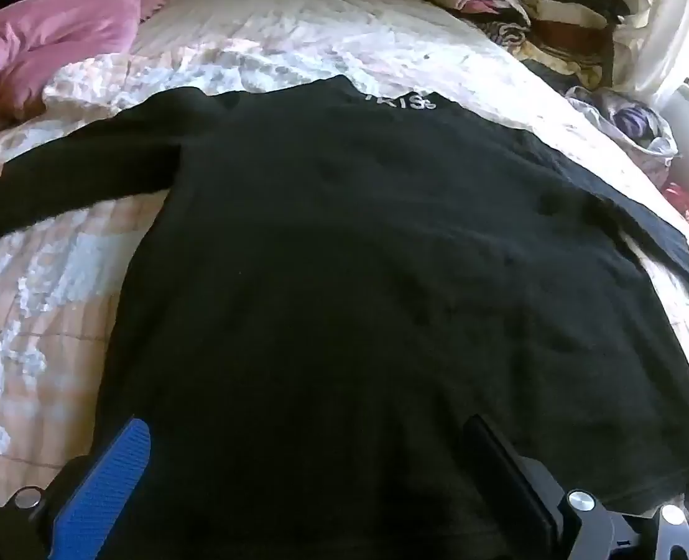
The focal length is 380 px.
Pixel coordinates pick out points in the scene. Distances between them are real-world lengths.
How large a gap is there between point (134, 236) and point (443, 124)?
1.111 ft

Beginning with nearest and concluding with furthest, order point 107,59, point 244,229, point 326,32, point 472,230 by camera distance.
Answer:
point 244,229
point 472,230
point 107,59
point 326,32

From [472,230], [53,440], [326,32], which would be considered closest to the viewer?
[53,440]

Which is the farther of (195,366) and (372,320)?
(372,320)

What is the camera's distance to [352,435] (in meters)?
0.169

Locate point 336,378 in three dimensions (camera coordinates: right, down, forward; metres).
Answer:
(-0.004, 0.048, 0.183)

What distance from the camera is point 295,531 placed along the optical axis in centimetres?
14.1

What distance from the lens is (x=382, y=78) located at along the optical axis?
513mm

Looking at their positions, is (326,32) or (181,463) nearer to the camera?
(181,463)

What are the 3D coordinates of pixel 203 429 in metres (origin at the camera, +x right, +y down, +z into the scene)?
(-0.063, 0.067, 0.155)

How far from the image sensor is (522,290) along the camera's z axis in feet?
0.801

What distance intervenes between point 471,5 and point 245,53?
1.333 meters

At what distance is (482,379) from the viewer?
0.651ft

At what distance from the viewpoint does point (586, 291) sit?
25.8 centimetres

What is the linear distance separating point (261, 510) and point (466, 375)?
126mm

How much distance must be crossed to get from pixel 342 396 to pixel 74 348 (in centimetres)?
15.1

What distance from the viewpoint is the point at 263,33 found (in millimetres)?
672

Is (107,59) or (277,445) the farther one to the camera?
(107,59)

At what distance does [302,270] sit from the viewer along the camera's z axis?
0.715 feet

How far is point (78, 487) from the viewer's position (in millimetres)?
58

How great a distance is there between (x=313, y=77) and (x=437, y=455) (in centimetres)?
48.1

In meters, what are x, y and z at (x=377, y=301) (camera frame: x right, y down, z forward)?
(0.019, 0.012, 0.214)

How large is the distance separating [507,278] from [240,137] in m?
0.241
